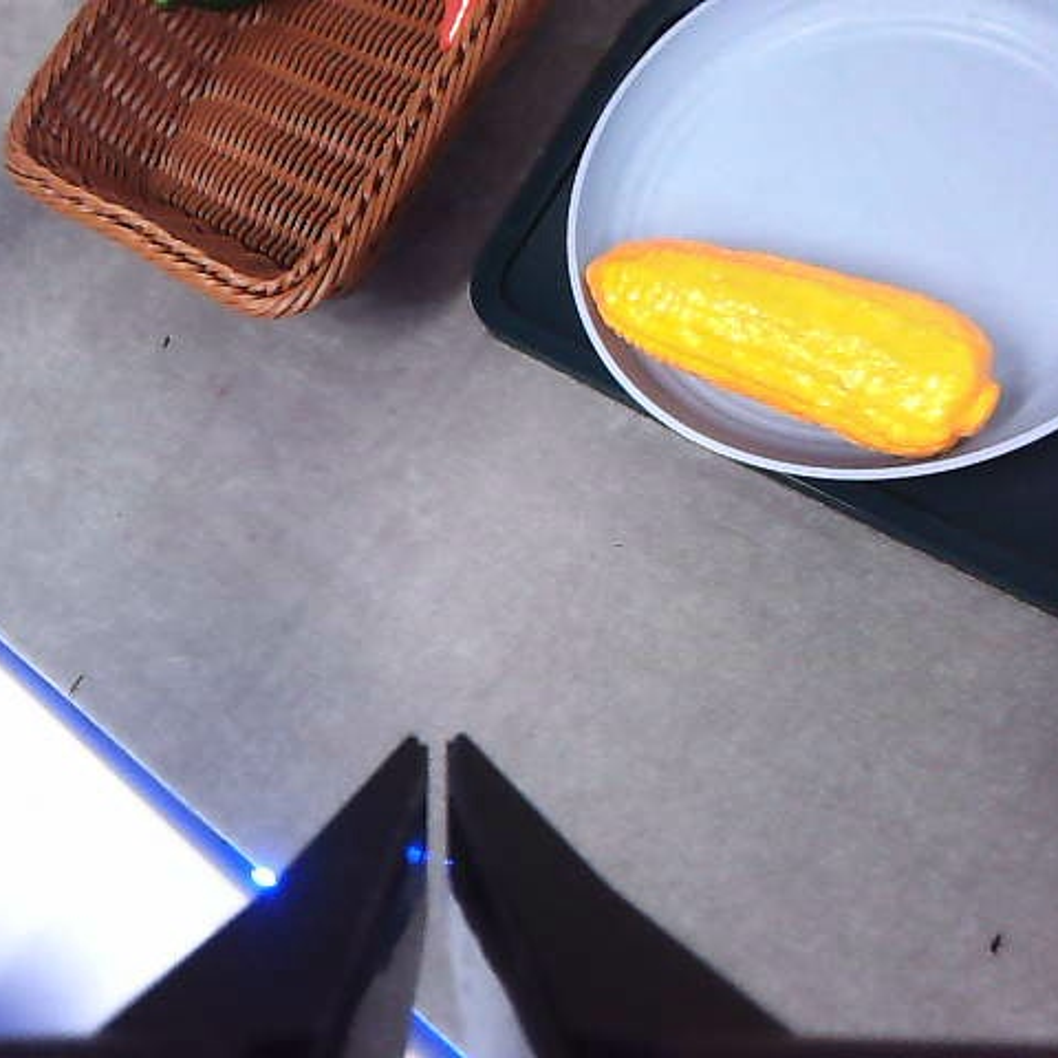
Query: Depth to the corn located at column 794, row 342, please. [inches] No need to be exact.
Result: 12 inches
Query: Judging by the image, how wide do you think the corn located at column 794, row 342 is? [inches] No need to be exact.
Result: 2 inches
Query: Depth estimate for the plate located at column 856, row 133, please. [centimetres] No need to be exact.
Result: 36 centimetres
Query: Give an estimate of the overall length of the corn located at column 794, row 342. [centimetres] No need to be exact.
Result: 14 centimetres
